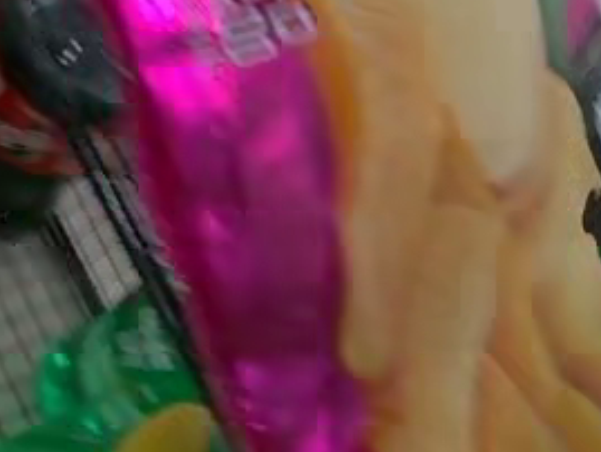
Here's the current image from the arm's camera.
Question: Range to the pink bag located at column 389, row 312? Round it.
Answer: 11 centimetres

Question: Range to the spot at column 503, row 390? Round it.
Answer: 12 centimetres

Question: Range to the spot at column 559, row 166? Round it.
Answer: 14 centimetres

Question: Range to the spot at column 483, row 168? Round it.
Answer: 13 centimetres

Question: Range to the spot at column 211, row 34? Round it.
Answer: 11 centimetres

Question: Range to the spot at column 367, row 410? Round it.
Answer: 11 centimetres

